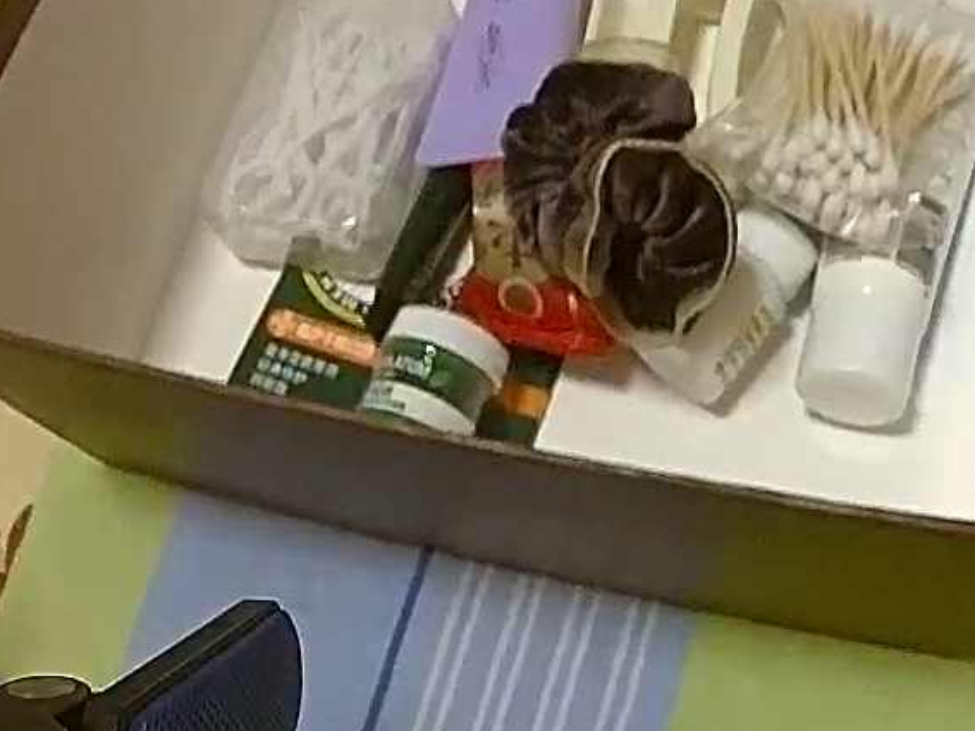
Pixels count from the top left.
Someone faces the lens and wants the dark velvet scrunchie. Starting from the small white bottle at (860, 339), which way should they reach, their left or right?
right

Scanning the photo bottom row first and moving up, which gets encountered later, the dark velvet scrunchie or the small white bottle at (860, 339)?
the dark velvet scrunchie

